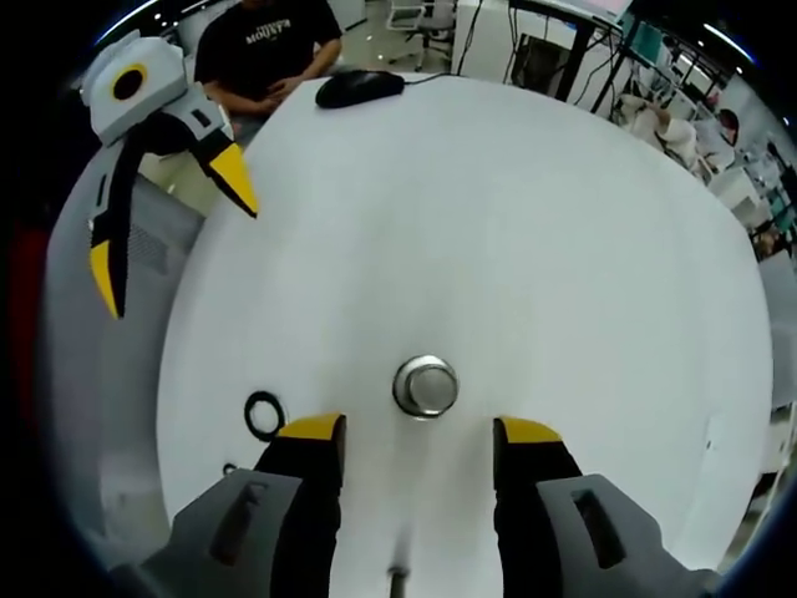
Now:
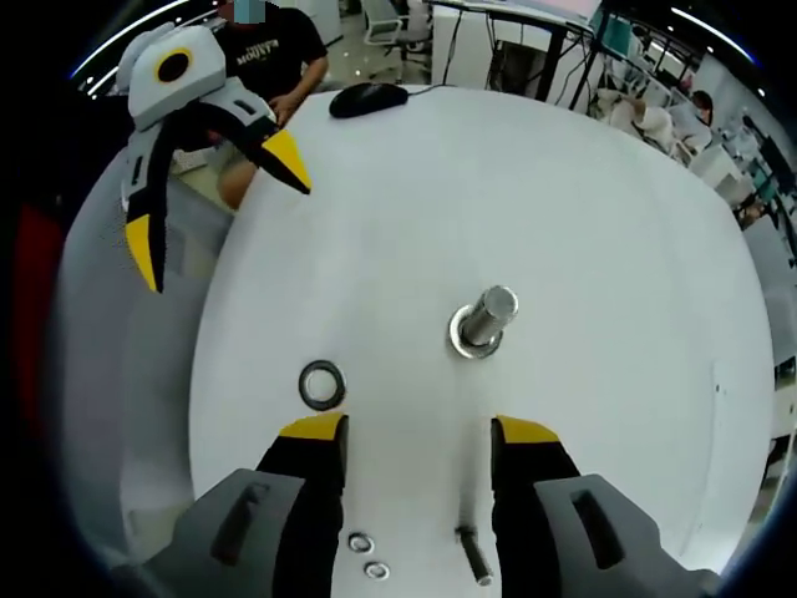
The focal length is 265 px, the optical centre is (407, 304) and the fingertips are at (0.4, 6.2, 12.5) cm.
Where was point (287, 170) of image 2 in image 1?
[233, 192]
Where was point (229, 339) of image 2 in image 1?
[191, 352]
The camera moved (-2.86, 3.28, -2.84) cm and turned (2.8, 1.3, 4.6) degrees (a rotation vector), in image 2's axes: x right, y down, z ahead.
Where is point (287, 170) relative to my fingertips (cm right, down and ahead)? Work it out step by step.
In image 1: (233, 192)
Lens distortion: too large to triangulate
Depth by eye ≈ 14.2 cm
Right of the camera ≈ -7.8 cm
Down from the camera ≈ -8.6 cm
From the fingertips = (right, down, depth) − fingertips = (-7.8, -8.6, 14.2) − (0.4, 6.2, 12.5) = (-8.2, -14.8, 1.7) cm
Between the fingers? no
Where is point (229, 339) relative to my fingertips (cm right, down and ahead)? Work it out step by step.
In image 1: (191, 352)
Lens distortion: too large to triangulate
Depth by eye ≈ 18.2 cm
Right of the camera ≈ -14.7 cm
Down from the camera ≈ 2.9 cm
From the fingertips = (right, down, depth) − fingertips = (-14.7, 2.9, 18.2) − (0.4, 6.2, 12.5) = (-15.1, -3.3, 5.7) cm
Between the fingers? no
